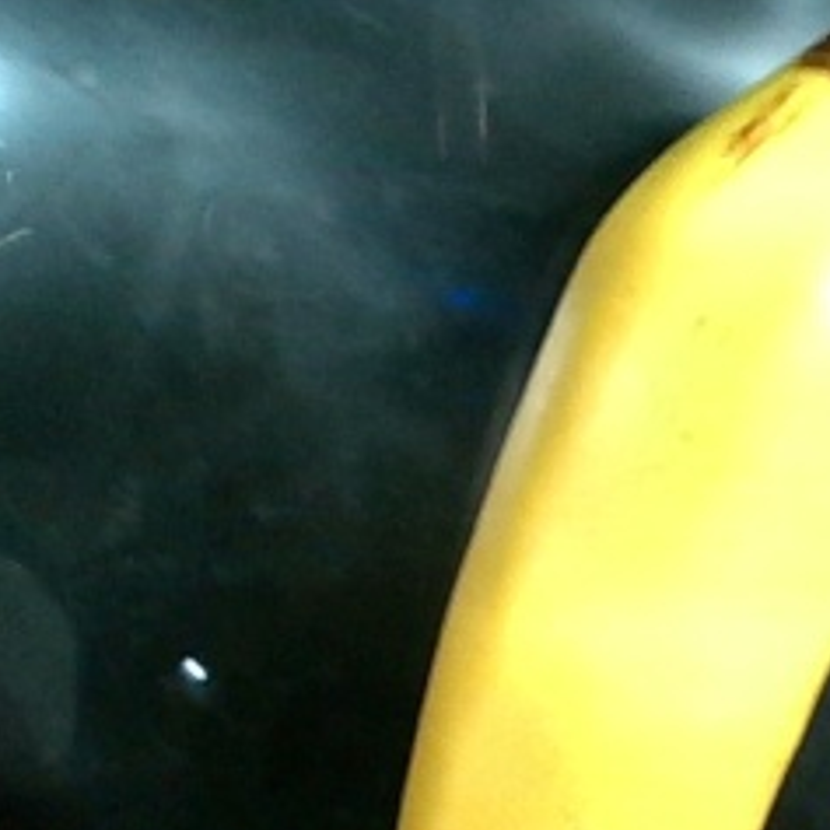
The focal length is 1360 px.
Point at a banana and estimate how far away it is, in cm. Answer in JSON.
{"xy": [681, 642], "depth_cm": 11.7}
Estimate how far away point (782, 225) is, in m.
0.11
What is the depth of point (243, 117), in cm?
15.8
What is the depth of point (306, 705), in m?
0.18
